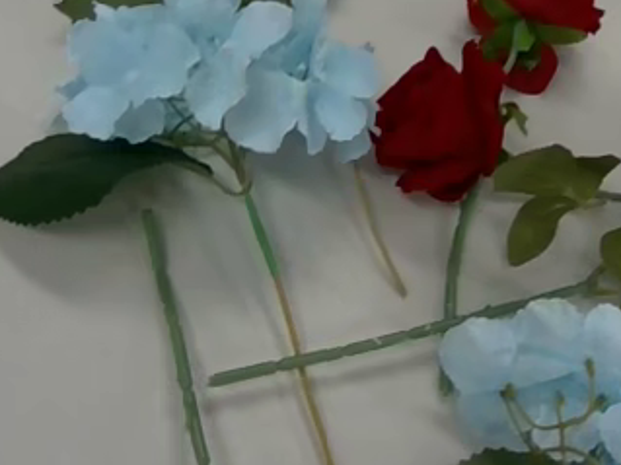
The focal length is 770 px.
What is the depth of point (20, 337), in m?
0.333
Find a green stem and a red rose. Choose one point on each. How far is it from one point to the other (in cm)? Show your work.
Green stem: pixel (581, 286), depth ≈ 43.1 cm
Red rose: pixel (438, 131), depth ≈ 40.2 cm
Difference across the image ≈ 12.0 cm
Depth difference = 43.1 - 40.2 = 2.9 cm
Distance = √(difference across the image² + depth difference²) = √(12.0² + 2.9²) = 12.3 cm
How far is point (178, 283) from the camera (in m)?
0.370
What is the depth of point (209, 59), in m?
0.342
